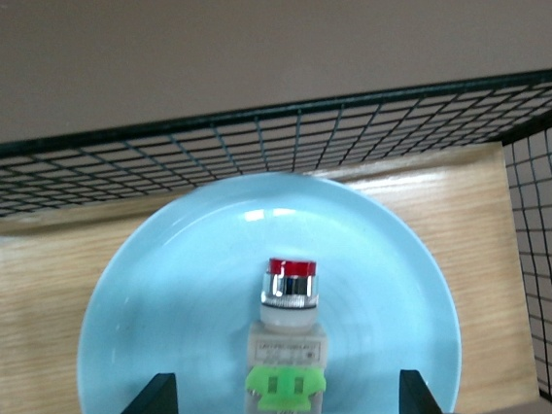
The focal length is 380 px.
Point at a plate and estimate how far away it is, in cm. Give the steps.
Position in the image: (173, 306)
Edges: (85, 319), (457, 319)
Size in the image = 457 - 85 = 372 px
Actual size ≈ 18.3 cm
Depth = focal length × actual size / size in the image = 380 × 18.3 / 372 = 18.7 cm
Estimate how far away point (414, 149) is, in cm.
20.9
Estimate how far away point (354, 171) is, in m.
0.210
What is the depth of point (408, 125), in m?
0.169
